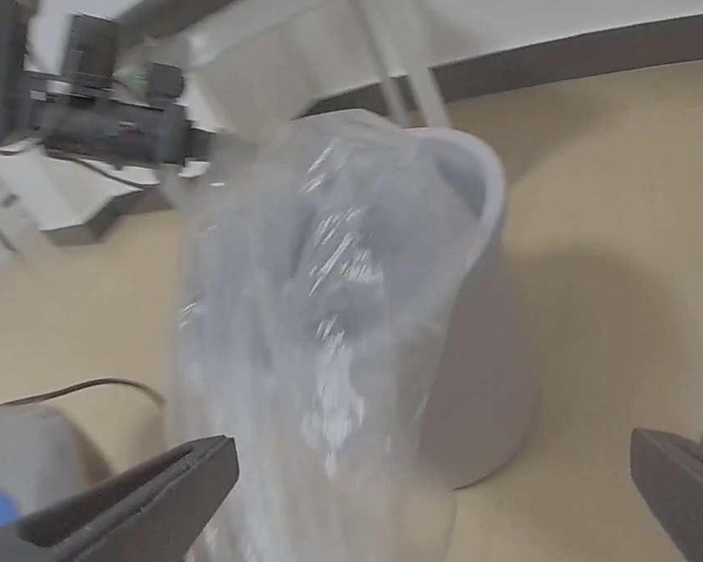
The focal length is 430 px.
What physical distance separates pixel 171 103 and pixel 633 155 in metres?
0.597

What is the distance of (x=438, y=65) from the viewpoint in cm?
87.4

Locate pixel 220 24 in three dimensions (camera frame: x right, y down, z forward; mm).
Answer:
(-149, -265, 405)

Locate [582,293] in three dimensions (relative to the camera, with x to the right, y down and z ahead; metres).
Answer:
(0.248, 0.017, 0.423)

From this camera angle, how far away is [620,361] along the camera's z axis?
0.351 meters

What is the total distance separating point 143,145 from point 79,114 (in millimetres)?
67

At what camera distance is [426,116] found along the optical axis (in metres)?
0.520

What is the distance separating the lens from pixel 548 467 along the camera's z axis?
1.070ft

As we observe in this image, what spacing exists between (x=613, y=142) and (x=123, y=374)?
0.928m

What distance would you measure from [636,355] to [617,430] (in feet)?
0.257

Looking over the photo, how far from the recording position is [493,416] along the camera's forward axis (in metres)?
0.295

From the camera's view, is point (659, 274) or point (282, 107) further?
point (282, 107)

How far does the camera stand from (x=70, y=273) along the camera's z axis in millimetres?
1364

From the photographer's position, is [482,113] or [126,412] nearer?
[126,412]

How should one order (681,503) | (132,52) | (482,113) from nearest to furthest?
(681,503) → (132,52) → (482,113)

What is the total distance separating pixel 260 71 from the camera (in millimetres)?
938

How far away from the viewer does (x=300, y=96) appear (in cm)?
104.8

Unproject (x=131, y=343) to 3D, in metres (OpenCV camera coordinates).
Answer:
(-0.433, 0.127, 0.815)

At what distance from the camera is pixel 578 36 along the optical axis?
68.0 centimetres

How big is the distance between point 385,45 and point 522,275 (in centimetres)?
68.2

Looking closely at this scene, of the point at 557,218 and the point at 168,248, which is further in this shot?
the point at 168,248

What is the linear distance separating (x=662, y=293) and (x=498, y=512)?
10.63 inches

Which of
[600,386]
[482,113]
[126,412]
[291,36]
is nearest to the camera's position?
[600,386]
